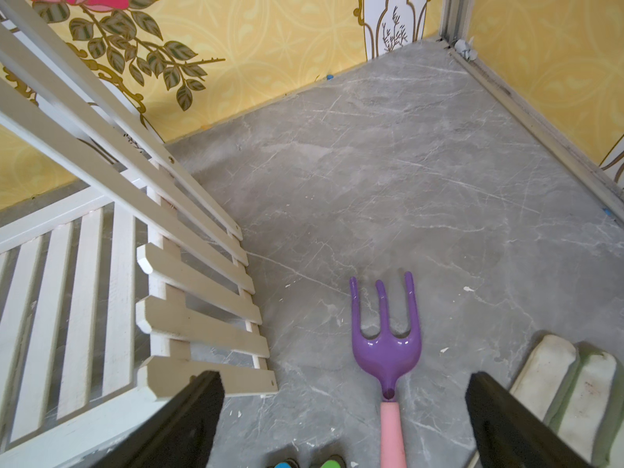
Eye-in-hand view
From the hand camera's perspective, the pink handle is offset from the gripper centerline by 163 millimetres down.
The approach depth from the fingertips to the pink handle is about 69 millimetres.
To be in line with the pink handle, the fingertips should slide 45 millimetres right.
